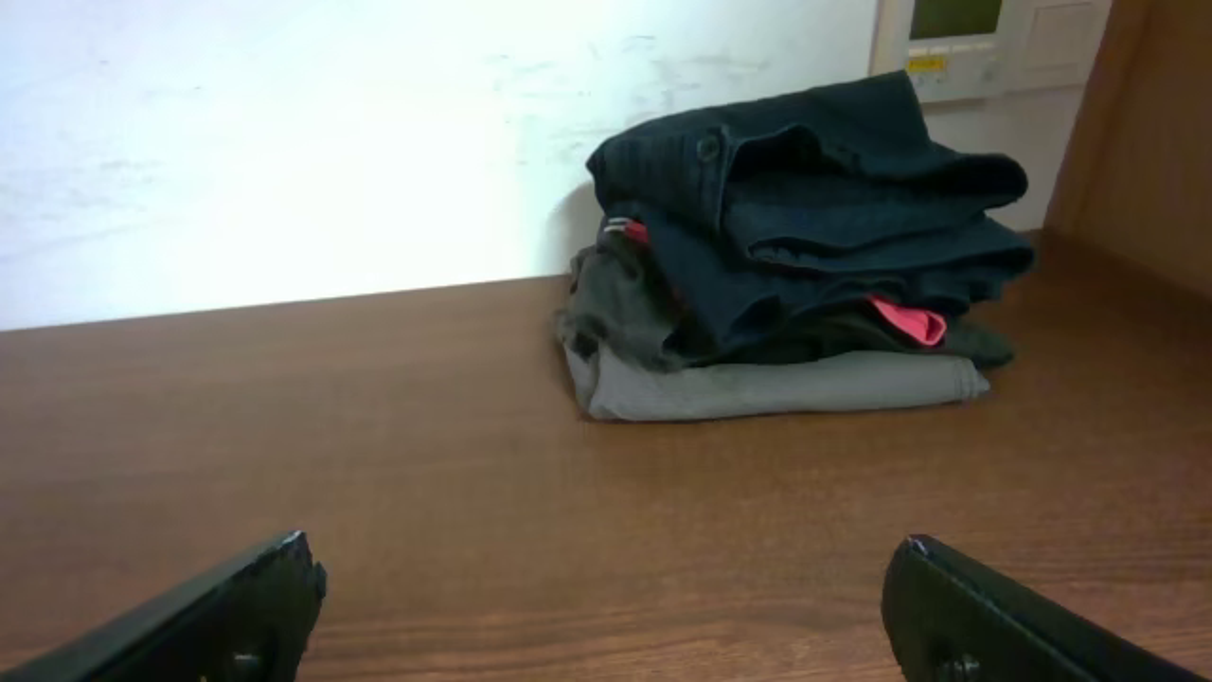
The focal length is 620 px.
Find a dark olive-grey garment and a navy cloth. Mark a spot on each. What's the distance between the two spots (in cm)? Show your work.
Dark olive-grey garment: pixel (864, 379), depth ≈ 39.9 cm
Navy cloth: pixel (802, 199), depth ≈ 36.9 cm
Offset in the image plane ≈ 12.1 cm
Depth offset = 39.9 - 36.9 = 3.0 cm
Straight-line distance = √(offset in the image plane² + depth offset²) = √(12.1² + 3.0²) = 12.5 cm
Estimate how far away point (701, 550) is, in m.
0.31
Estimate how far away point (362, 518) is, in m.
0.35
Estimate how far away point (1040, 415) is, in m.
0.39
